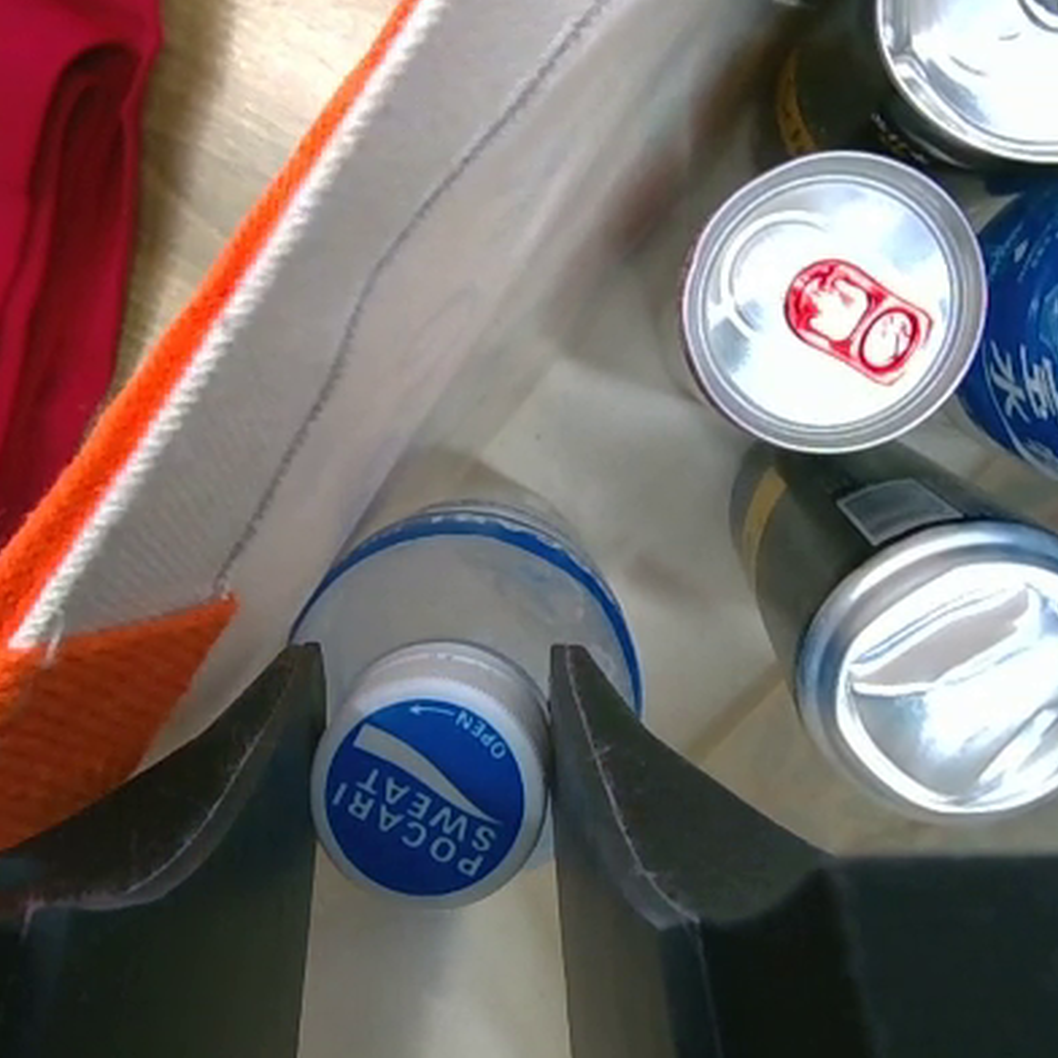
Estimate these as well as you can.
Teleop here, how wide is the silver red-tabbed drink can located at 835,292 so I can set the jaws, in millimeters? around 51 mm
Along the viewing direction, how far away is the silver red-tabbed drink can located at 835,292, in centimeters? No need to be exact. around 18 cm
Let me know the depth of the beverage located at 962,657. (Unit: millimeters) around 176 mm
